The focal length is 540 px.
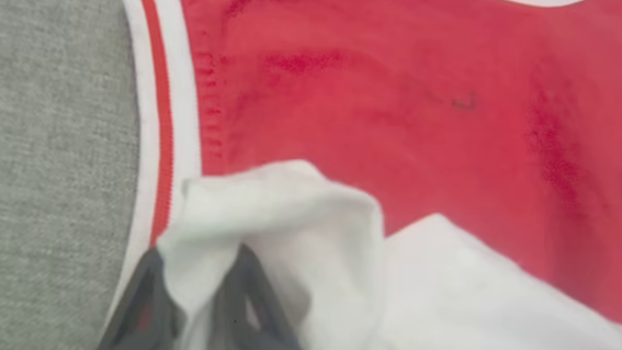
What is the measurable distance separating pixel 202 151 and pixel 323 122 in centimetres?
3.4

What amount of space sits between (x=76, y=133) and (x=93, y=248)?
0.03 meters

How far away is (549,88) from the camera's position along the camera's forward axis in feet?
0.64

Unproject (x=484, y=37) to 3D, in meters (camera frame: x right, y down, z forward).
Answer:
(0.058, -0.047, 0.201)

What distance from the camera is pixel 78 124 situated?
0.12 meters

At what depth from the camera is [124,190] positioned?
4.76 inches

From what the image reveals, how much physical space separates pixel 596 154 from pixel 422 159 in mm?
61

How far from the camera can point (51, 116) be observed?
0.12 meters

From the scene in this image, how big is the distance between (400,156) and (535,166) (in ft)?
0.17

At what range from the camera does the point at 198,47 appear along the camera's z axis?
144 millimetres

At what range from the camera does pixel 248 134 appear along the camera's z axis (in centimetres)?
13.6

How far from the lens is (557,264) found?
0.523 feet

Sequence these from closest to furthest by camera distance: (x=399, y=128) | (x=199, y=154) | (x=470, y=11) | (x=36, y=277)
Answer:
(x=36, y=277) → (x=199, y=154) → (x=399, y=128) → (x=470, y=11)

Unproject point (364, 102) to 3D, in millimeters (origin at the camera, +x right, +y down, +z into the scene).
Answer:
(14, -20, 157)

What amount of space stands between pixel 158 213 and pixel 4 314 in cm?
3.9

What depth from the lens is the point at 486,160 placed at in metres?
0.17

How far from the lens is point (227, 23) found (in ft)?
0.50

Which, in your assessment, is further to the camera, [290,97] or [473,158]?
[473,158]

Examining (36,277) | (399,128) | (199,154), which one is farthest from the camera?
(399,128)

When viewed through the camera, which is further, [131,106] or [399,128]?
[399,128]

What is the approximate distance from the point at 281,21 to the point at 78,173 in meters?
0.07

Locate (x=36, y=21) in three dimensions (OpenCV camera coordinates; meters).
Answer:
(-0.072, -0.041, 0.136)

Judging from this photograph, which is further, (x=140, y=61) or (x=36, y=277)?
(x=140, y=61)
